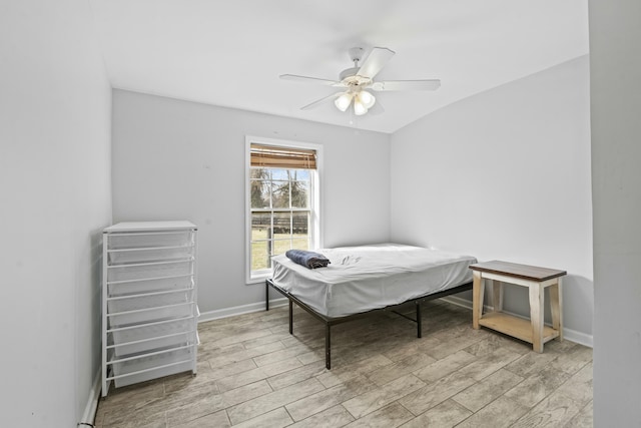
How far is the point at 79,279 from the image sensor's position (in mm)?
1634

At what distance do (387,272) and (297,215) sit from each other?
67.8 inches

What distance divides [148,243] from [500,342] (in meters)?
3.21

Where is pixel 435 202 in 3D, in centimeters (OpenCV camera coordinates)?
(160, -15, 409)

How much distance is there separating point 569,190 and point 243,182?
3.35 metres

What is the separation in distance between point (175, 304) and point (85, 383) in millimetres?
656

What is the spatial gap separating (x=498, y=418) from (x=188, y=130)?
11.9 feet

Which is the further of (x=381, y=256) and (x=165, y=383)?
(x=381, y=256)

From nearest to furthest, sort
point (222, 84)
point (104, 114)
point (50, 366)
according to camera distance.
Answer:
point (50, 366) → point (104, 114) → point (222, 84)

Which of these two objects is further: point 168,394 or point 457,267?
point 457,267

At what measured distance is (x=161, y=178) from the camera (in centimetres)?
308

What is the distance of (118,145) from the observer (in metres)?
2.89

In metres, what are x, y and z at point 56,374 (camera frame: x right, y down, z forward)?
(-1.07, 0.65, 1.19)

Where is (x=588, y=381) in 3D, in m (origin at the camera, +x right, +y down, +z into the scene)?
(1.94, 1.21, 2.13)

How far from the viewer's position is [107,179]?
8.67ft

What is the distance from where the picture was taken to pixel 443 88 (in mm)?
3328

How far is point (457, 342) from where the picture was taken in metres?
2.77

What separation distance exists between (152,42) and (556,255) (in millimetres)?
4047

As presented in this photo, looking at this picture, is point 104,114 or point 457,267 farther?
point 457,267

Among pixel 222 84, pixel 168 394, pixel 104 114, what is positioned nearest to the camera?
pixel 168 394

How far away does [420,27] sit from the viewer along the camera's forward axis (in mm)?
2215

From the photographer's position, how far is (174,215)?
315cm

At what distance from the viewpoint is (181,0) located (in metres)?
1.87
